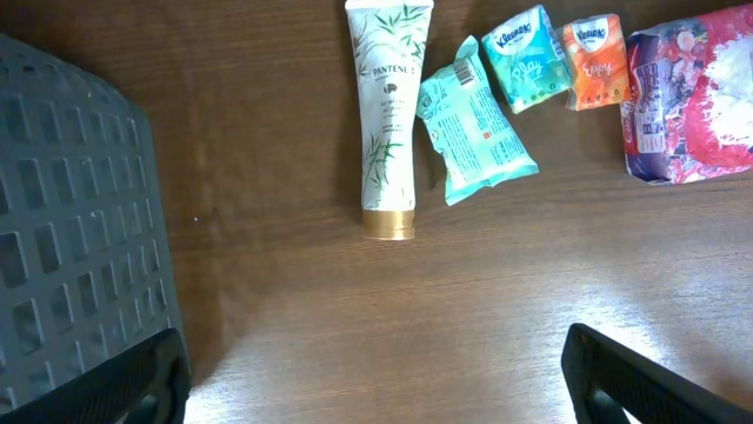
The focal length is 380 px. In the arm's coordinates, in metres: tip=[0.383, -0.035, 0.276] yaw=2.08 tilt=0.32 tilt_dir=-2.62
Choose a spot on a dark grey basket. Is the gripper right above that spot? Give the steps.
Dark grey basket: pixel (87, 287)
Spot straight below the gripper: (377, 216)
Gap right in the picture ≈ -0.184 m
Gap up in the picture ≈ -0.037 m
Picture right, in the arm's axes = (cos(yaw), sin(yaw)) = (cos(2.08), sin(2.08)) = (-0.487, 0.873)
Picture up, in the arm's axes = (-sin(yaw), cos(yaw)) = (-0.873, -0.487)
Move = gap right · picture right + gap up · picture up = -0.184 · (-0.487, 0.873) + (-0.037) · (-0.873, -0.487) = (0.122, -0.143) m
Goal = tip + move = (0.383, -0.035) + (0.122, -0.143) = (0.505, -0.178) m
Length of the move = √(0.122² + (-0.143)²) = 0.188 m
Lined up (within 0.02 m)? 0.188 ≥ 0.02, so no
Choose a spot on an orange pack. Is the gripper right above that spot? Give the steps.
Orange pack: pixel (592, 35)
Spot straight below the gripper: (377, 216)
Gap right in the picture ≈ 0.184 m
Gap up in the picture ≈ 0.157 m
Picture right, in the arm's axes = (cos(yaw), sin(yaw)) = (cos(2.08), sin(2.08)) = (-0.487, 0.873)
Picture up, in the arm's axes = (-sin(yaw), cos(yaw)) = (-0.873, -0.487)
Move = gap right · picture right + gap up · picture up = 0.184 · (-0.487, 0.873) + 0.157 · (-0.873, -0.487) = (-0.227, 0.084) m
Goal = tip + move = (0.383, -0.035) + (-0.227, 0.084) = (0.156, 0.049) m
Length of the move = √((-0.227)² + 0.084²) = 0.242 m
Lined up (within 0.02 m)? 0.242 ≥ 0.02, so no
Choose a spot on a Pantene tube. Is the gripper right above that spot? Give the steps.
Pantene tube: pixel (388, 22)
Spot straight below the gripper: (377, 216)
Gap right in the picture ≈ 0.008 m
Gap up in the picture ≈ 0.165 m
Picture right, in the arm's axes = (cos(yaw), sin(yaw)) = (cos(2.08), sin(2.08)) = (-0.487, 0.873)
Picture up, in the arm's axes = (-sin(yaw), cos(yaw)) = (-0.873, -0.487)
Move = gap right · picture right + gap up · picture up = 0.008 · (-0.487, 0.873) + 0.165 · (-0.873, -0.487) = (-0.148, -0.073) m
Goal = tip + move = (0.383, -0.035) + (-0.148, -0.073) = (0.235, -0.108) m
Length of the move = √((-0.148)² + (-0.073)²) = 0.165 m
Lined up (within 0.02 m)? 0.165 ≥ 0.02, so no
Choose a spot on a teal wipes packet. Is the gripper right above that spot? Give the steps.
Teal wipes packet: pixel (477, 143)
Spot straight below the gripper: (377, 216)
Gap right in the picture ≈ 0.085 m
Gap up in the picture ≈ 0.064 m
Picture right, in the arm's axes = (cos(yaw), sin(yaw)) = (cos(2.08), sin(2.08)) = (-0.487, 0.873)
Picture up, in the arm's axes = (-sin(yaw), cos(yaw)) = (-0.873, -0.487)
Move = gap right · picture right + gap up · picture up = 0.085 · (-0.487, 0.873) + 0.064 · (-0.873, -0.487) = (-0.097, 0.043) m
Goal = tip + move = (0.383, -0.035) + (-0.097, 0.043) = (0.286, 0.008) m
Length of the move = √((-0.097)² + 0.043²) = 0.106 m
Lined up (within 0.02 m)? 0.106 ≥ 0.02, so no
